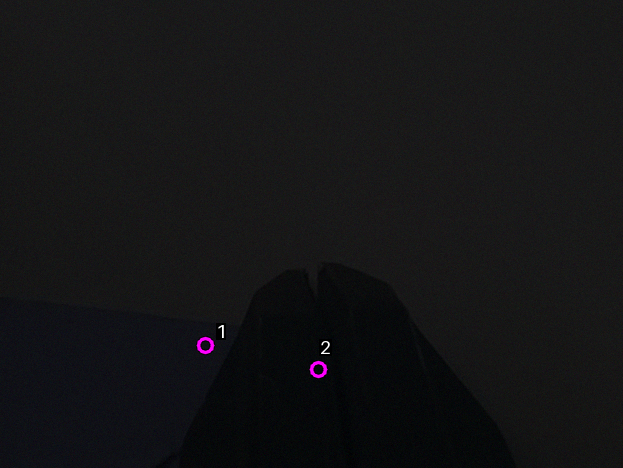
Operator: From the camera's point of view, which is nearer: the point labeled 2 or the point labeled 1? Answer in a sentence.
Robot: The nearer to the camera, of the point labeled 2 and the point labeled 1, is the point labeled 2.
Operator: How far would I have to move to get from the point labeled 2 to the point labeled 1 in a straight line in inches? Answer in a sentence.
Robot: Going straight from the point labeled 2 to the point labeled 1 covers 1.3 in.
